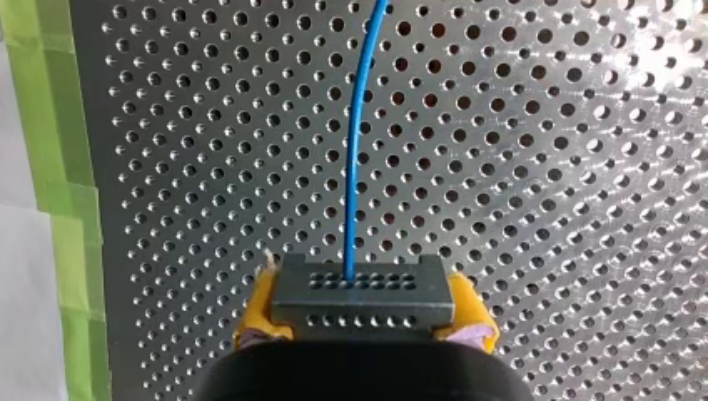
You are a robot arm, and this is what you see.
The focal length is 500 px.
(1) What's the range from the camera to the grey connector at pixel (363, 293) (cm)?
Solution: 11.7 centimetres.
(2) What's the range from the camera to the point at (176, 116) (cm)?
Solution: 33.7 centimetres.
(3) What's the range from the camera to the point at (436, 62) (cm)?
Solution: 30.4 centimetres.
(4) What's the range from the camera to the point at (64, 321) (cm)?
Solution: 41.3 centimetres.
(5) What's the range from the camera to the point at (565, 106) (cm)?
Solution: 29.9 centimetres.
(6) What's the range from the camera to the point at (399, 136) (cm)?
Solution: 32.3 centimetres.
